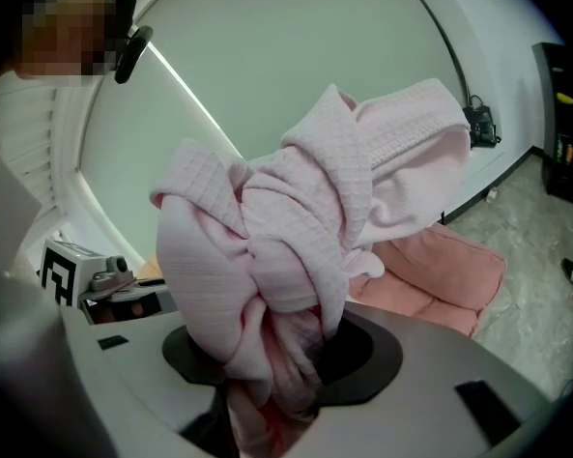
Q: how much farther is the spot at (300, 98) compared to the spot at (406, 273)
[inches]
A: 9.2 inches.
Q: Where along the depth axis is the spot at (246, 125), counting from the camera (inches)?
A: 25.3 inches.
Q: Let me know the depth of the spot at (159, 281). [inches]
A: 6.1 inches.
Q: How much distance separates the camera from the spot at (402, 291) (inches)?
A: 14.2 inches.
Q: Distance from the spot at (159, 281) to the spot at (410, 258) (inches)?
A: 20.6 inches.
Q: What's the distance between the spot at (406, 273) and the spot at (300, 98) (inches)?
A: 33.4 inches.
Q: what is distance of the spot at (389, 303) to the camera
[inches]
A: 14.7 inches.
